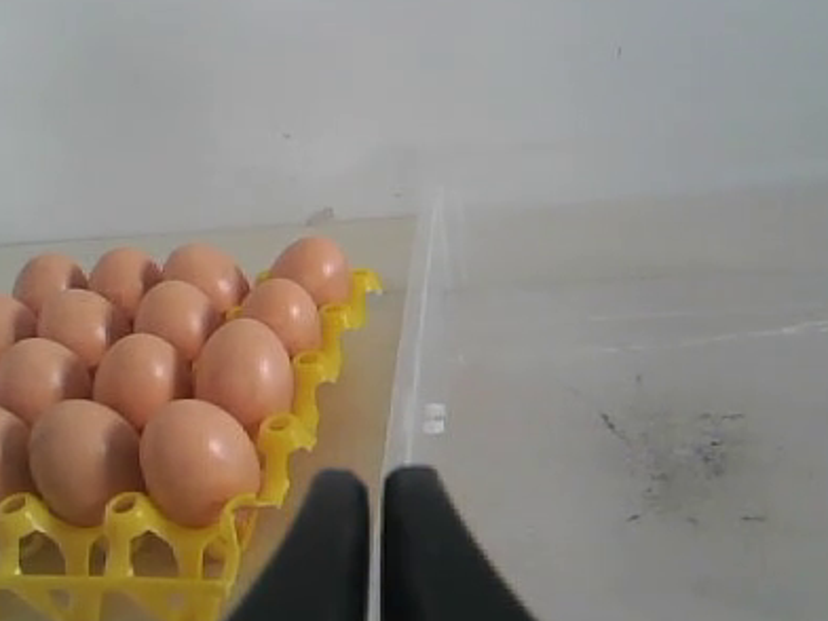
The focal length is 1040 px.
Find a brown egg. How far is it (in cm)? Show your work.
Position in the image: (201, 463)
Endpoints: (158, 410), (225, 502)
Span in the image = sqrt((225 - 158)^2 + (502 - 410)^2) = 114 px
True span ≈ 4.5 cm
Depth = focal length * true span / span in the image = 1040 * 4.5 / 114 = 41.1 cm
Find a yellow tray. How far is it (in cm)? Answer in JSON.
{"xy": [172, 569], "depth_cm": 42.1}
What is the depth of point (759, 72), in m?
0.624
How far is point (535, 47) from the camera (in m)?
0.640
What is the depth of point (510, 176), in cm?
68.7
